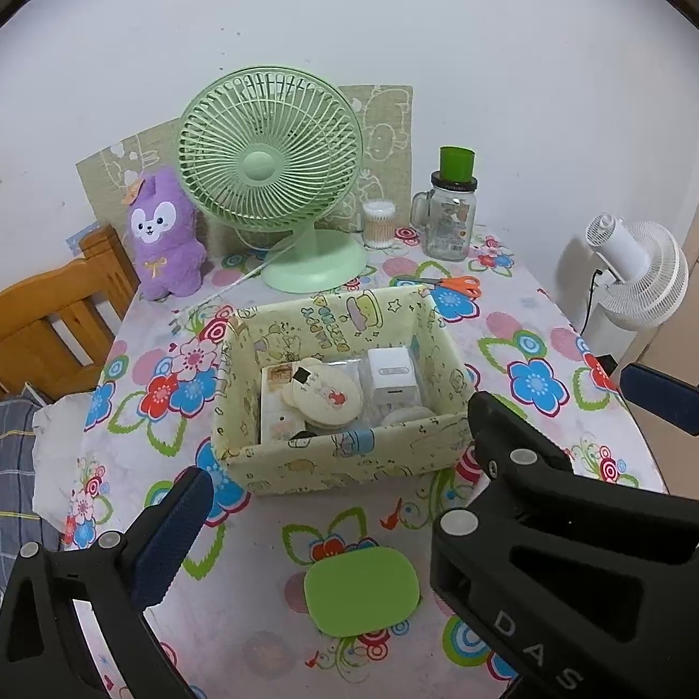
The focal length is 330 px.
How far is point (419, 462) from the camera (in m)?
0.261
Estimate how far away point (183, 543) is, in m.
0.082
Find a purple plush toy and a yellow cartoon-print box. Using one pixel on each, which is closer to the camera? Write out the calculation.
Purple plush toy: at (169, 253), depth ≈ 44.5 cm
Yellow cartoon-print box: at (327, 326), depth ≈ 33.2 cm
Compare the depths: 33.2 < 44.5
Answer: yellow cartoon-print box
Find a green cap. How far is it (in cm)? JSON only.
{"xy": [455, 161], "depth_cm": 38.1}
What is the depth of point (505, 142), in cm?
46.7
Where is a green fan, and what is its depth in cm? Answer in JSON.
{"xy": [267, 142], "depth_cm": 26.4}
